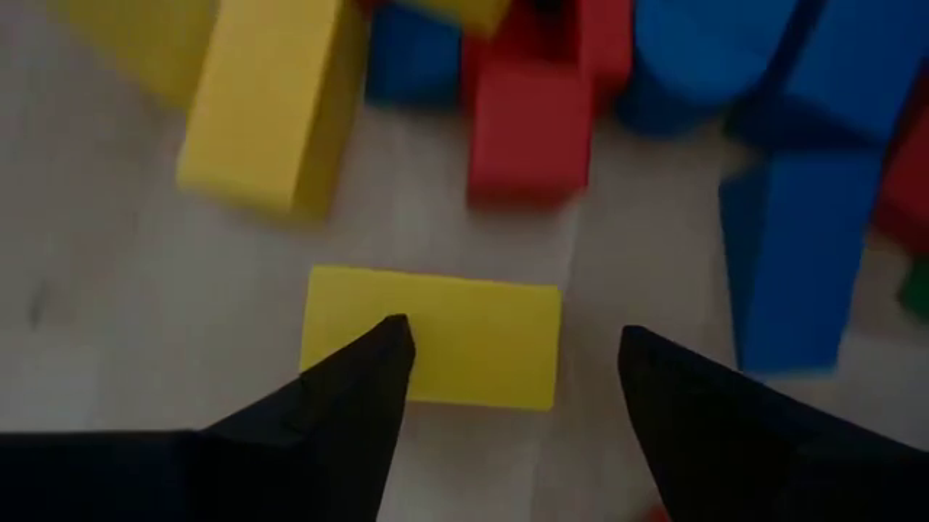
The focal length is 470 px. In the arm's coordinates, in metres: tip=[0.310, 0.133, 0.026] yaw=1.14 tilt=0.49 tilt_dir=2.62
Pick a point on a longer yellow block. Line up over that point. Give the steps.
Longer yellow block: at (485, 324)
Going straight down, the gripper lands at: (513, 343)
Gap right in the image: about -0.007 m
Gap up in the image: about 0.005 m
Image right, in the arm's axes = (cos(yaw), sin(yaw)) = (cos(1.14), sin(1.14)) = (0.418, 0.909)
Image up, in the arm's axes = (-sin(yaw), cos(yaw)) = (-0.909, 0.418)
Move = gap right * image right + gap up * image up = -0.007 * (0.418, 0.909) + 0.005 * (-0.909, 0.418) = (-0.007, -0.004) m
Target = tip + move = (0.310, 0.133) + (-0.007, -0.004) = (0.303, 0.129) m
Length of the move = sqrt((-0.007)^2 + (-0.004)^2) = 0.008 m
Lined up before the move (within 0.02 m)? 0.008 < 0.02, so yes
